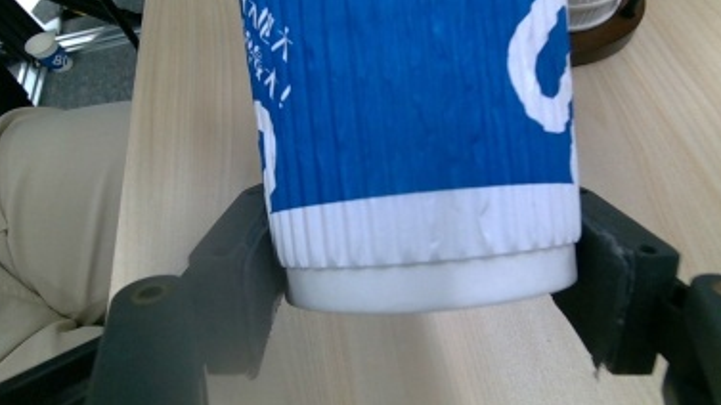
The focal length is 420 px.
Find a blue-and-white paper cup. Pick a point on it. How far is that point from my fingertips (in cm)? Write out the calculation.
Where the fingertips would meet: at (407, 207), depth: about 11.2 cm
Blue-and-white paper cup: at (406, 44), depth: about 6.0 cm
Forward = object depth - fingertip depth = 6.0 - 11.2 = -5.2 cm
Right of the fingertips: about -0.4 cm
Down from the fingertips: about -2.7 cm
Straight-line distance = sqrt(forward^2 + right^2 + down^2) = sqrt((-5.2)^2 + (-0.4)^2 + (-2.7)^2) = 5.9 cm
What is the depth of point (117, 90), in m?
1.169
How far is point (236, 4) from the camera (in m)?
0.290
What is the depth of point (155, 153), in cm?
23.2
